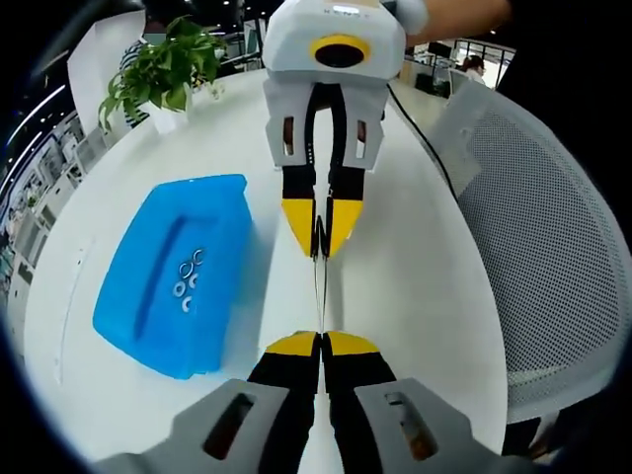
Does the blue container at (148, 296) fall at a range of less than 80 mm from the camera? No
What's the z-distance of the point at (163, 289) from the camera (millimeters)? Around 156 mm
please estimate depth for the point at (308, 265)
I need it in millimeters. Around 177 mm
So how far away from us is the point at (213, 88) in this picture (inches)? Around 18.8 in
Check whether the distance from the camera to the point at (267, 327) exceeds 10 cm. Yes
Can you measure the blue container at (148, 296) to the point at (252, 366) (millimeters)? Around 128 mm
